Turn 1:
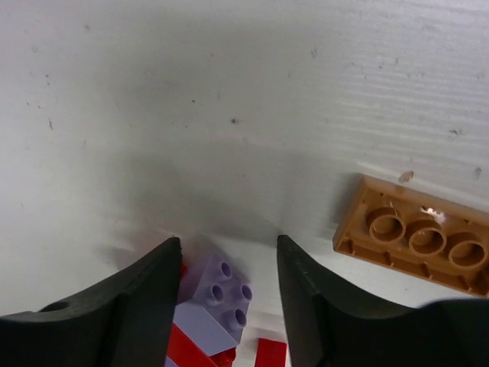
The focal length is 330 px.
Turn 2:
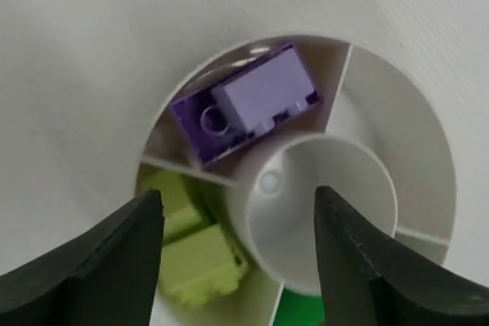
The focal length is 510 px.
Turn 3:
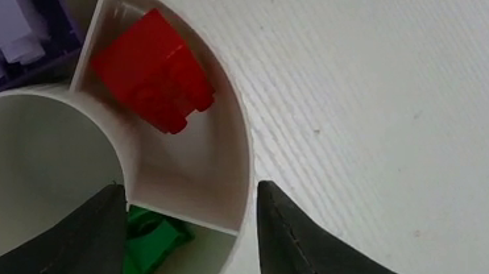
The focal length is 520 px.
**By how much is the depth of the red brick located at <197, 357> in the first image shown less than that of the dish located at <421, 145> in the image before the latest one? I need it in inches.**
3.7 inches

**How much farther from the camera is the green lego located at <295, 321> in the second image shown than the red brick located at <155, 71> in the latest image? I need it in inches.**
1.5 inches

